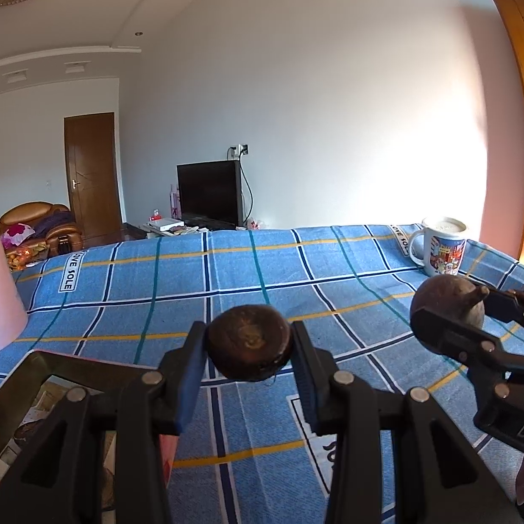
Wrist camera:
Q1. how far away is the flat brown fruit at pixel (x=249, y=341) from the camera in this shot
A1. 0.102 meters

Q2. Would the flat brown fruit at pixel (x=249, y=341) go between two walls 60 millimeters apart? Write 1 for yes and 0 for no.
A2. 1

